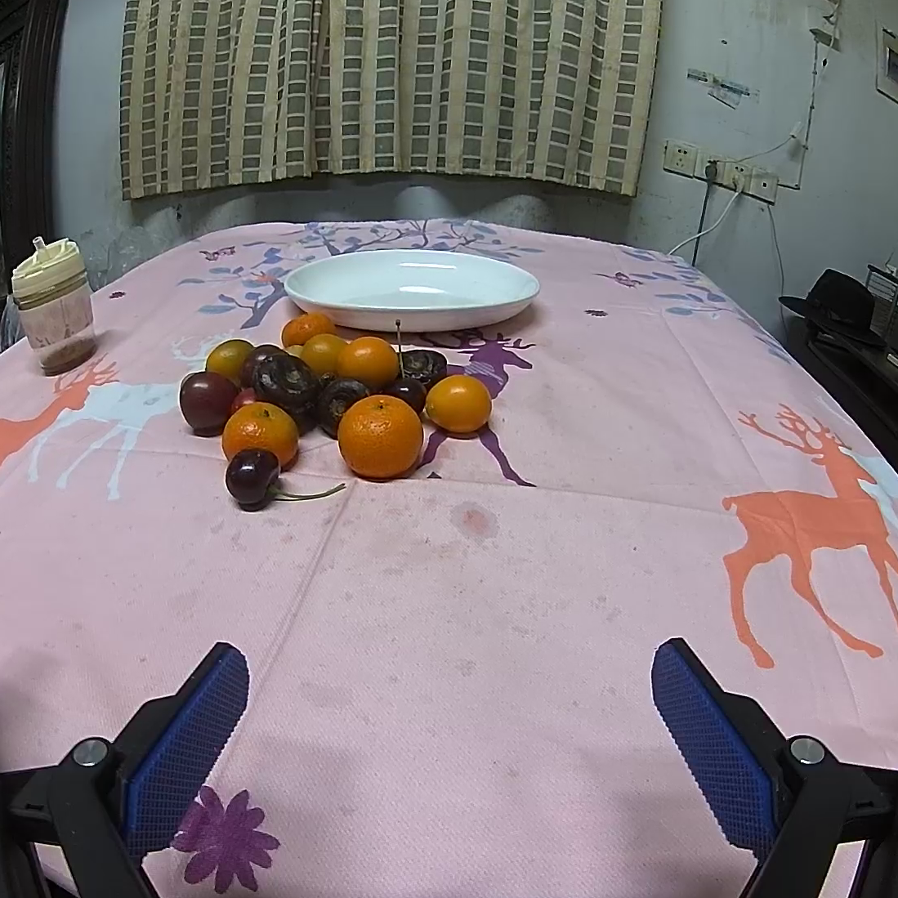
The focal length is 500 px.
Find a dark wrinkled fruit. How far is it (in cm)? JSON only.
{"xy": [342, 391], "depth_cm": 28.6}
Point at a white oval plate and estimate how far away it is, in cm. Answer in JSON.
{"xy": [369, 288], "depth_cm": 52.1}
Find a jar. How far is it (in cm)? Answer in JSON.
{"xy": [51, 296], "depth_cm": 32.7}
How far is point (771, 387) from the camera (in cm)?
38.0
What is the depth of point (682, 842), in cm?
12.3
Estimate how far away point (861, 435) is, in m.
0.336
